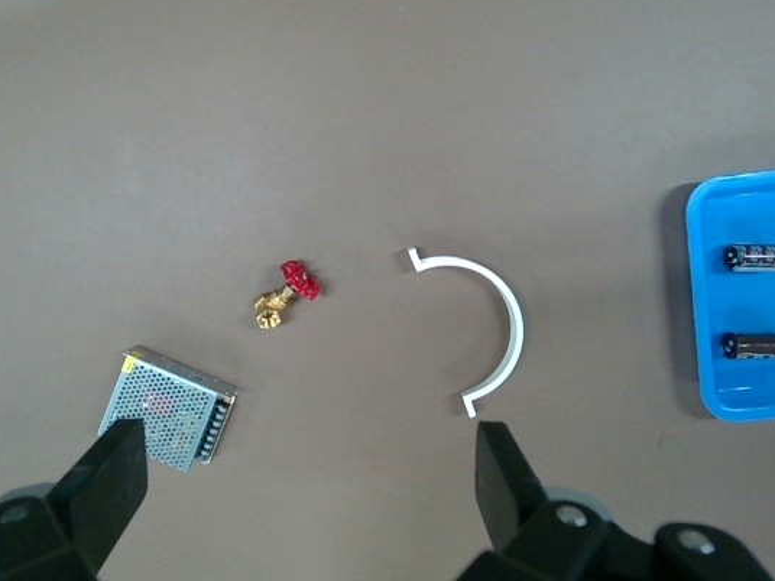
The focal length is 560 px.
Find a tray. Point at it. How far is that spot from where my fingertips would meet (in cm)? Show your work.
Where the fingertips would meet: at (310, 452), depth ≈ 16.4 cm
Tray: at (774, 299), depth ≈ 61.5 cm
Forward = object depth - fingertip depth = 61.5 - 16.4 = 45.1 cm
Right of the fingertips ≈ 48.5 cm
Down from the fingertips ≈ 0.4 cm
Total distance = sqrt(forward^2 + right^2 + down^2) = sqrt(45.1^2 + 48.5^2 + 0.4^2) = 66.2 cm
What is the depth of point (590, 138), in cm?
61.6
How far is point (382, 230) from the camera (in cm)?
63.1
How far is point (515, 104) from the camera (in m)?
0.618
